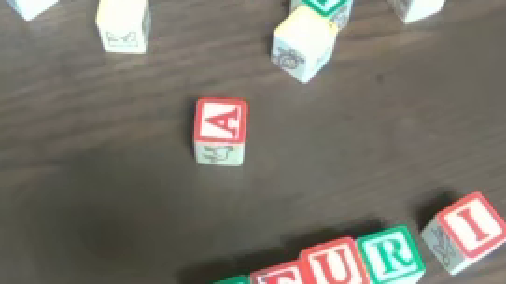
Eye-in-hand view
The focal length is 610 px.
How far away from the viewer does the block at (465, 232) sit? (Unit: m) 0.32
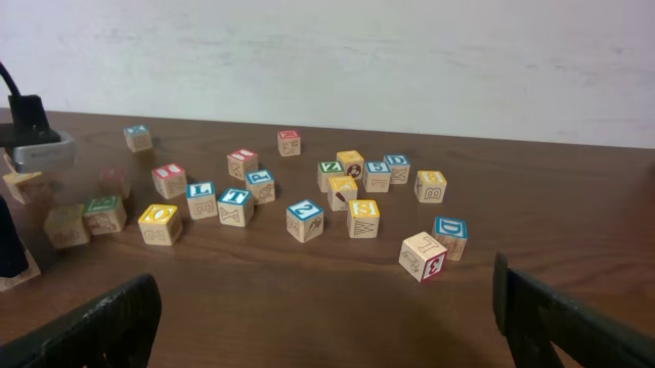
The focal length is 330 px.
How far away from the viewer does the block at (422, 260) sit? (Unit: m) 0.29
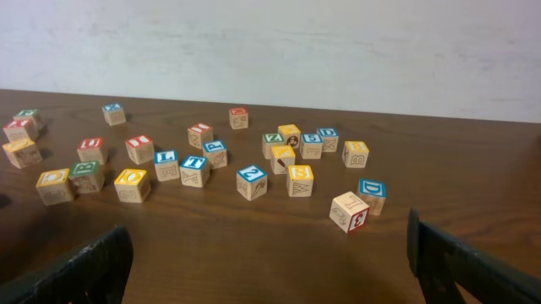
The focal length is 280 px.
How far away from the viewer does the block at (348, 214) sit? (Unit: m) 0.29
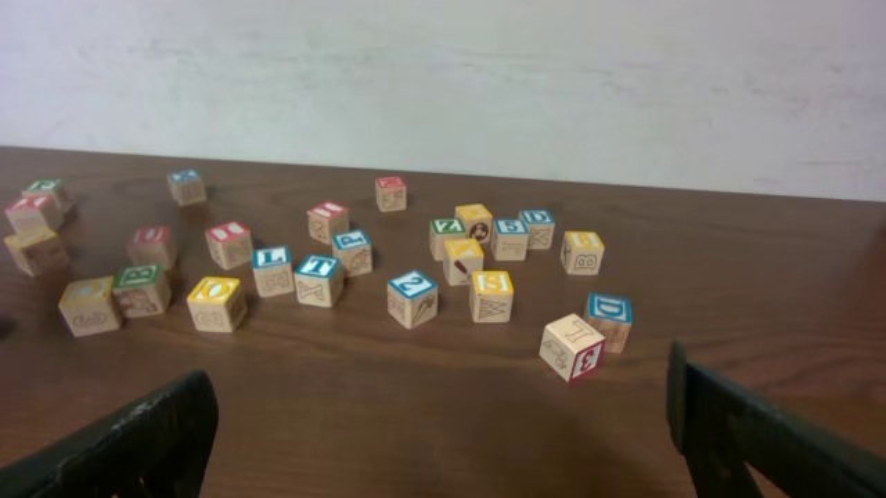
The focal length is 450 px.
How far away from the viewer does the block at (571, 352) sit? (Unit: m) 0.29
